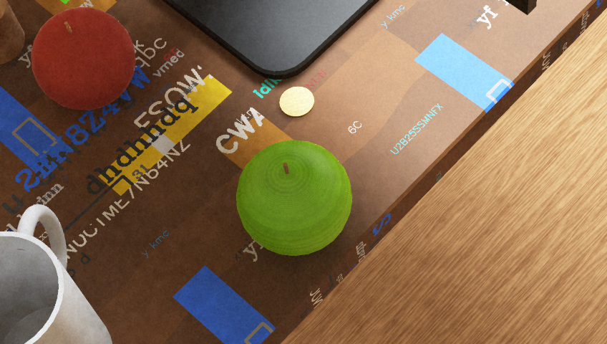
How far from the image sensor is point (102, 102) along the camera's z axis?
851 millimetres

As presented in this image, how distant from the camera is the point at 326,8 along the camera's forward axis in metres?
0.884

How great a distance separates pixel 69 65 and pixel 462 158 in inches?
44.35

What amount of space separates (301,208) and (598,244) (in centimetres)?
112.1

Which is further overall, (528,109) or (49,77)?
(528,109)

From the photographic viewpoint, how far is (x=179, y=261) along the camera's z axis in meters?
0.814

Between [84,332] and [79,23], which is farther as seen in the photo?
[79,23]

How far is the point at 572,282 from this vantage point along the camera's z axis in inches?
69.40

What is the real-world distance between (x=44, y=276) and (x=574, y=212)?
3.909 feet

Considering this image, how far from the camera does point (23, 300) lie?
787mm

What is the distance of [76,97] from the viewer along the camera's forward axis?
838 mm

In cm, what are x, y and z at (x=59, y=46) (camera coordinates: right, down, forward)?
(-16.4, -8.4, 82.8)

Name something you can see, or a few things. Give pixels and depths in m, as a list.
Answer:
- coin (296, 102): 0.859 m

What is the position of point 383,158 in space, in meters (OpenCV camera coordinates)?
(0.054, -0.009, 0.832)

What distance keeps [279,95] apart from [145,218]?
128 millimetres

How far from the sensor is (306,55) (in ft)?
2.845

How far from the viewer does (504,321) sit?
5.732 ft
